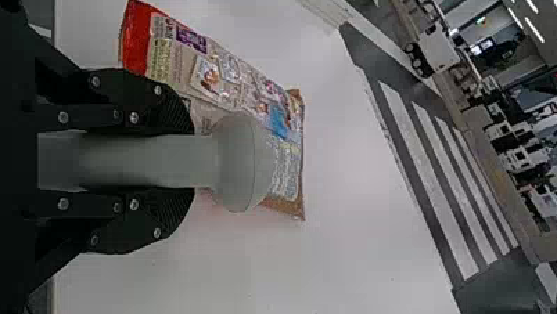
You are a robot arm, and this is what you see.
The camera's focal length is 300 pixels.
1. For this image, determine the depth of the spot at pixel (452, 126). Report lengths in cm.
541.9 cm.
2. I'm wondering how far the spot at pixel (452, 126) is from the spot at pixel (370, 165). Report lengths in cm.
576.7 cm.
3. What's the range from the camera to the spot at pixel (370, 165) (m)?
0.551 m.
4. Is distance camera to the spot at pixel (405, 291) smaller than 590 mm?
Yep.
